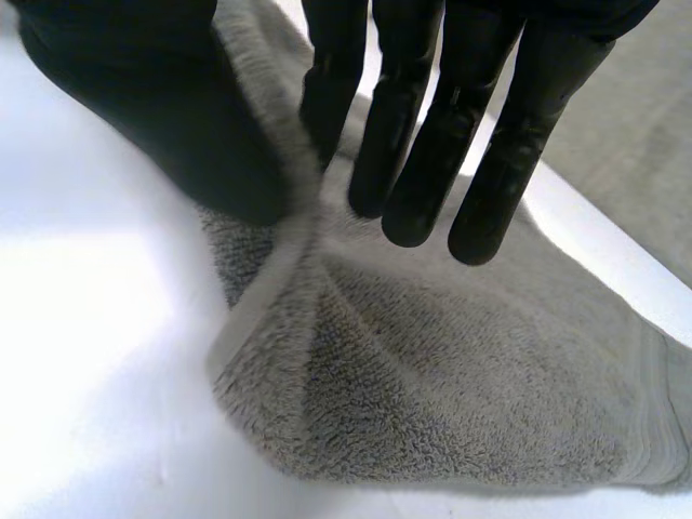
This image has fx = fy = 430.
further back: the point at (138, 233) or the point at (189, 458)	point at (138, 233)
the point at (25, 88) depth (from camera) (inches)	9.8
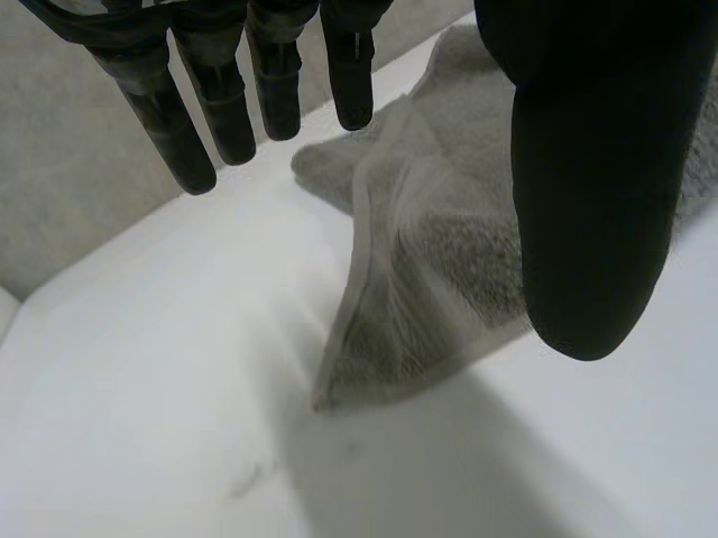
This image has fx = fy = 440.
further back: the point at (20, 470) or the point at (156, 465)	point at (20, 470)
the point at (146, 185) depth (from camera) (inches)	25.9
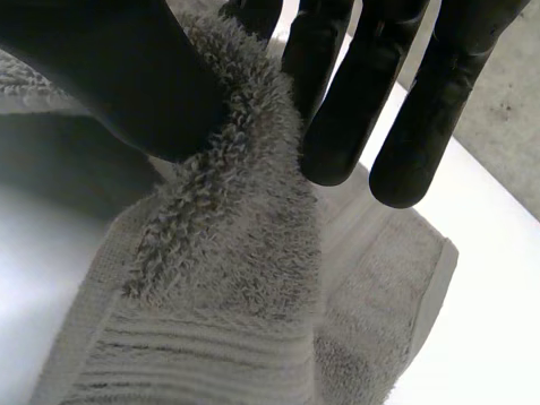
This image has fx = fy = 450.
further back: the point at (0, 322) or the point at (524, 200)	point at (524, 200)
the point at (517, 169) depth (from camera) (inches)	24.0
